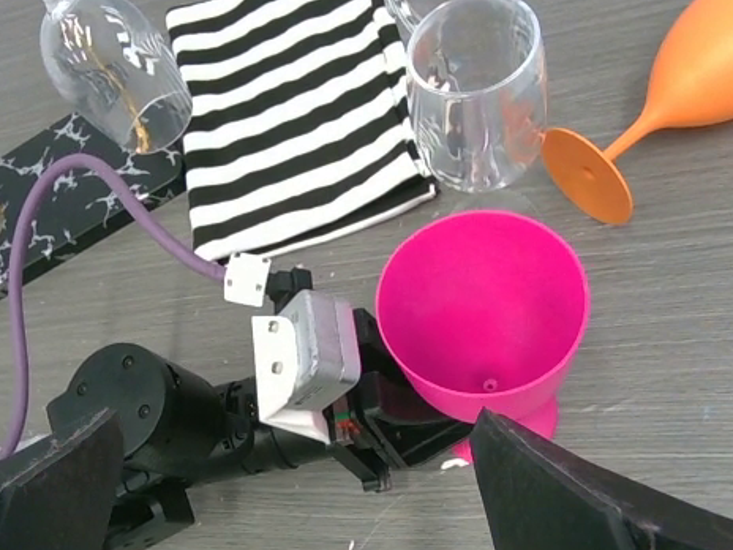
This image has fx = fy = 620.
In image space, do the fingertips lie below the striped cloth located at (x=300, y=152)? Yes.
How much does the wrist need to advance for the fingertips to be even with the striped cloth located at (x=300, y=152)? 0.36 m more.
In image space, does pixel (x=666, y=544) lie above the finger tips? No.
